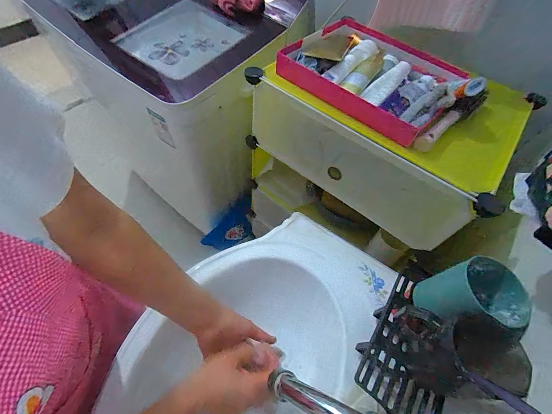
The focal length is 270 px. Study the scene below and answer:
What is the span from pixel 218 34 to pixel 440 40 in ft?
1.701

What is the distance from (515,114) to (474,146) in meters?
0.163

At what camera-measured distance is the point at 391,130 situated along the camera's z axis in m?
0.435

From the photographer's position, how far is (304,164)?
57.2 cm

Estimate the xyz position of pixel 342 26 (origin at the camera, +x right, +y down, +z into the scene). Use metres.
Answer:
(0.146, -0.400, 0.586)

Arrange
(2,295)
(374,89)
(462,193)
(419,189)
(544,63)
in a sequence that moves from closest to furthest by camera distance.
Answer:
1. (2,295)
2. (462,193)
3. (419,189)
4. (374,89)
5. (544,63)

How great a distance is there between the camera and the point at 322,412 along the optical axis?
19.4cm

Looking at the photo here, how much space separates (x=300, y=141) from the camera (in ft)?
1.773

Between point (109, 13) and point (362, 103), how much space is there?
84.1 cm

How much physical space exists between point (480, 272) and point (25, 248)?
487mm

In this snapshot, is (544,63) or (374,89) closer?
(374,89)

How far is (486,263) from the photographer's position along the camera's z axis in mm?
347

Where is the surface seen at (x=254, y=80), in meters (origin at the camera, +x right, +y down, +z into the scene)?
(-0.042, -0.248, 0.518)

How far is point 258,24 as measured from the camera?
2.213 feet

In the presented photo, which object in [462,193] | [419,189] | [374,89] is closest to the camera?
[462,193]

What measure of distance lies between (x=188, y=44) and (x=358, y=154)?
0.507 m

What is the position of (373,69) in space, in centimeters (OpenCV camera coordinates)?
(17.9, -25.1, 48.3)

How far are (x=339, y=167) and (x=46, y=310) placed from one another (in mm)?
459

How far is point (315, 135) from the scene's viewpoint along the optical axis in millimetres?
501

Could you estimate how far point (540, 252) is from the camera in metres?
0.385

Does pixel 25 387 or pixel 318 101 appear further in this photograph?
pixel 318 101

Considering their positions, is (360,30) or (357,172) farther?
(360,30)

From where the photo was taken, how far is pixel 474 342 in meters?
0.333
